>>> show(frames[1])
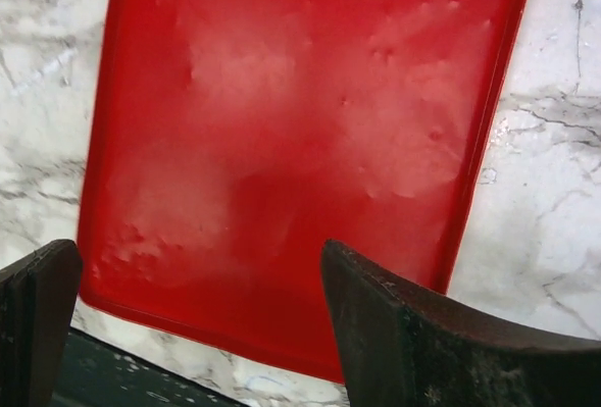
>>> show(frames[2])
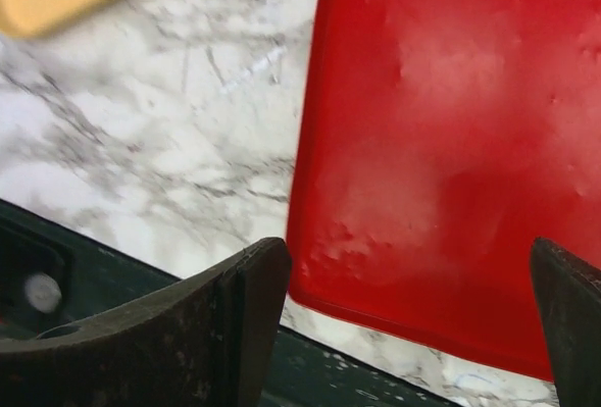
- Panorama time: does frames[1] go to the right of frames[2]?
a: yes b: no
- a: yes
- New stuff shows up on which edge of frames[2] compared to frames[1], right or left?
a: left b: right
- a: left
